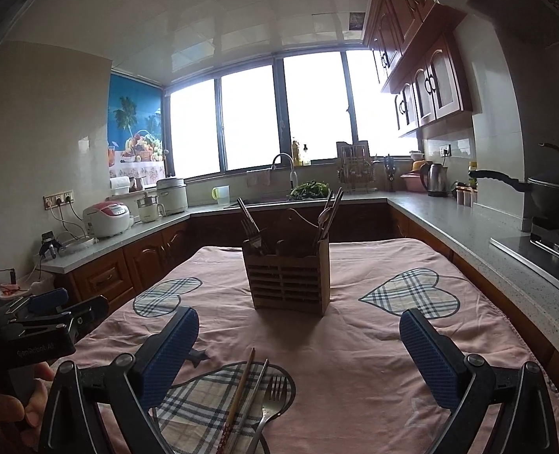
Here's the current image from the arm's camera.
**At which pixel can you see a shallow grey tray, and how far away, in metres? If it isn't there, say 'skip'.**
skip

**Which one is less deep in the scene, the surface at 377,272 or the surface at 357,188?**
The surface at 377,272 is closest.

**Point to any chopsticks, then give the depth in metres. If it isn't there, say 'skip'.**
231,413, 0.22 m

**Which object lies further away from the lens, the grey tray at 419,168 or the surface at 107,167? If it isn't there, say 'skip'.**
skip

